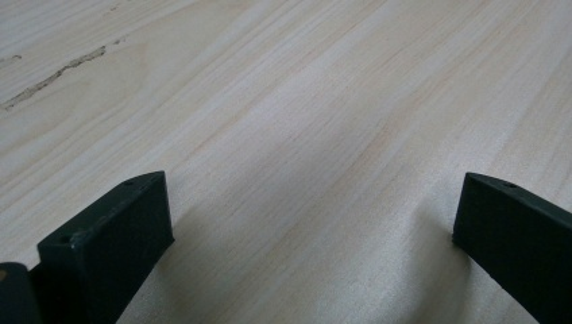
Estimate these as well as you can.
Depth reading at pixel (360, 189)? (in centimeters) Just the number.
10.3
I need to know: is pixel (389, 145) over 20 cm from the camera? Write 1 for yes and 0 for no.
0
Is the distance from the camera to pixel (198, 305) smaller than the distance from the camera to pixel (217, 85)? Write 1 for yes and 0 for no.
1
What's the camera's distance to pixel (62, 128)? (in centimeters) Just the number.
11.5
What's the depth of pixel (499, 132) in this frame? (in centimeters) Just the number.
11.3
